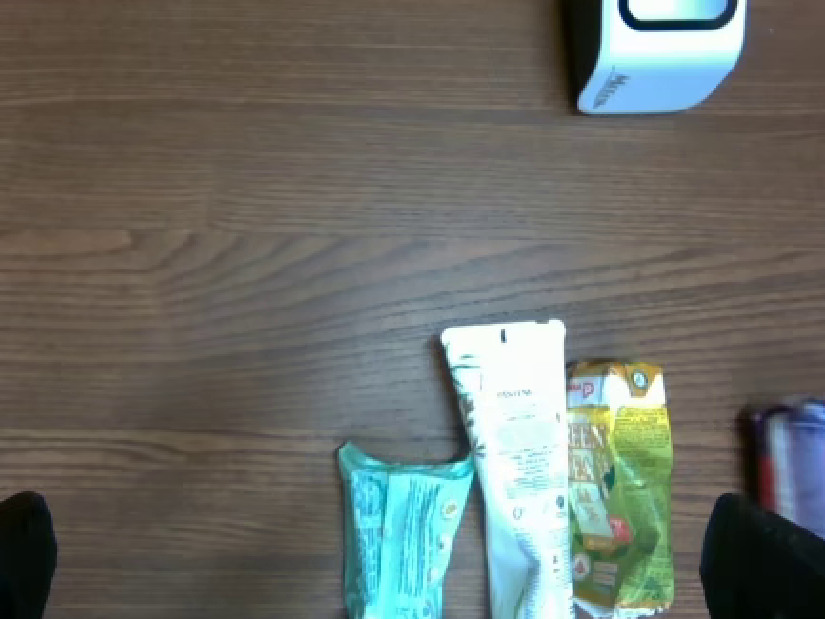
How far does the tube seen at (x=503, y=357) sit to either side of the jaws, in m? right 0.078 metres
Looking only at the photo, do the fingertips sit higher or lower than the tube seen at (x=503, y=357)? lower
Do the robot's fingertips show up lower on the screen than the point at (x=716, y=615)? no
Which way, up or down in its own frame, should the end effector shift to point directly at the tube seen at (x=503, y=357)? down
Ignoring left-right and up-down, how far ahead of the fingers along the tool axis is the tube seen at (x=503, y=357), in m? 0.238 metres
